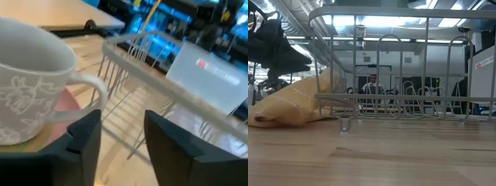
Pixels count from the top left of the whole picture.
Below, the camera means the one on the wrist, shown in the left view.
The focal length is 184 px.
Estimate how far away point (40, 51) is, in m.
0.204
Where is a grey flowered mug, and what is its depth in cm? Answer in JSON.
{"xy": [4, 84], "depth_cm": 13.2}
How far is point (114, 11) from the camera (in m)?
2.180
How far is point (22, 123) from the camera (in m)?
0.161
